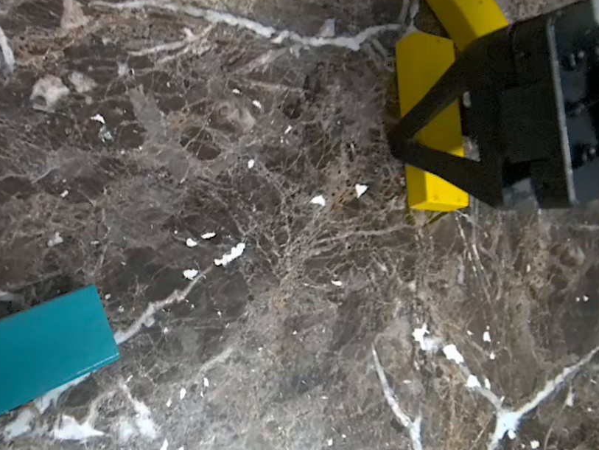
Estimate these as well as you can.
**Question:** Which sits further from the lens, the spot at pixel x=261, y=233 or the teal block seen at x=26, y=353? Tell me briefly.
**Answer:** Looks like the spot at pixel x=261, y=233.

**Question:** Which sits further from the lens, the spot at pixel x=352, y=172 or the spot at pixel x=259, y=397? Tell me briefly.
**Answer:** Looks like the spot at pixel x=352, y=172.

**Question:** Which sits further from the lens, the spot at pixel x=88, y=401 or the spot at pixel x=365, y=310? Tell me briefly.
**Answer:** Looks like the spot at pixel x=365, y=310.

**Question:** Which sits further from the lens, the spot at pixel x=251, y=446 or the spot at pixel x=323, y=189? Tell me briefly.
**Answer:** Looks like the spot at pixel x=323, y=189.

**Question:** Give the 3D distance separating the teal block seen at x=26, y=353 and the spot at pixel x=323, y=189. Tell me briefly.
**Answer:** Around 0.164 m.

**Question:** distance the spot at pixel x=365, y=310 and the spot at pixel x=88, y=401
Tell me briefly.
**Answer:** About 0.146 m apart.

